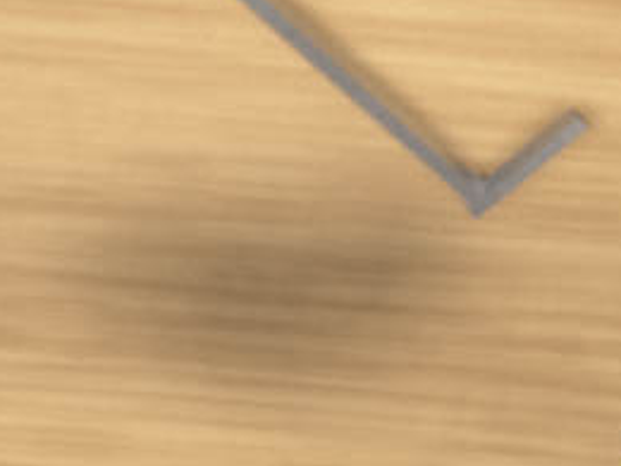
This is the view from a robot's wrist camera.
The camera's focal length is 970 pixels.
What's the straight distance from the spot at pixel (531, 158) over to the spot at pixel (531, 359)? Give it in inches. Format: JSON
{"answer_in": 1.5}
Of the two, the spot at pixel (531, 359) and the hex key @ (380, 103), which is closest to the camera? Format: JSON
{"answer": "hex key @ (380, 103)"}
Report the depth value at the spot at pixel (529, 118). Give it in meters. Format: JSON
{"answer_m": 0.137}
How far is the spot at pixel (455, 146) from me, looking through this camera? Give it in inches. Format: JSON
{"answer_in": 5.5}
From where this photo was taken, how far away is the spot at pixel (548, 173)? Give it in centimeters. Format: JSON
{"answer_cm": 14.1}
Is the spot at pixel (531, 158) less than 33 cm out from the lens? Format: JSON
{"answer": true}
